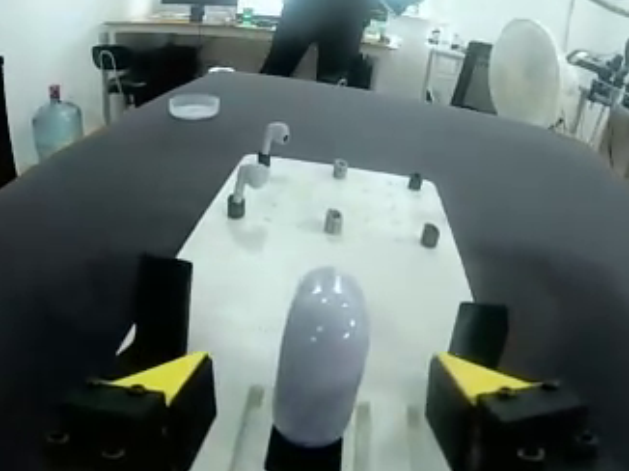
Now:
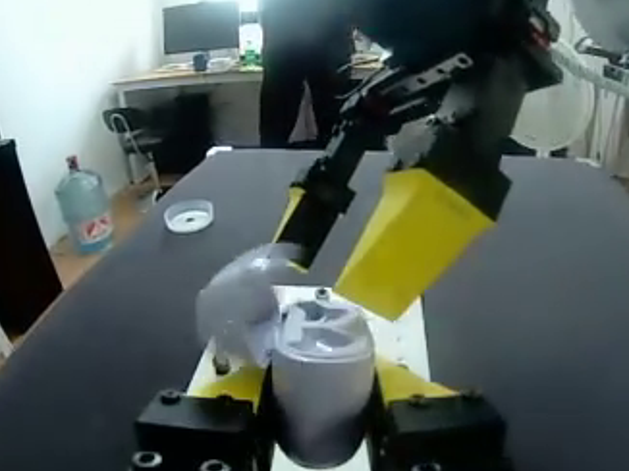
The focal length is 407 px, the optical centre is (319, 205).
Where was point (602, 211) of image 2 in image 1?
[592, 172]
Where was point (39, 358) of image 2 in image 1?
[19, 200]
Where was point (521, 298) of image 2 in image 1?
[527, 209]
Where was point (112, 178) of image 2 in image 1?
[90, 116]
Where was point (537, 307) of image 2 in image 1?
[542, 218]
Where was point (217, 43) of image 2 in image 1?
out of view
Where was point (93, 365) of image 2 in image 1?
[82, 207]
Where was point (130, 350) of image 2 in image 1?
[126, 196]
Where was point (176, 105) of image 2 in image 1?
[164, 54]
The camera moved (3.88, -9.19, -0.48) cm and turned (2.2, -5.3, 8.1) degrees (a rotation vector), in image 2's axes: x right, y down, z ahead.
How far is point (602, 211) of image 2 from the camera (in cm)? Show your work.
In image 1: (592, 172)
Lens distortion: too large to triangulate
Depth by eye: about 43.9 cm
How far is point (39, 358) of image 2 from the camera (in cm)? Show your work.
In image 1: (19, 200)
Lens distortion: too large to triangulate
Depth by eye: about 26.3 cm
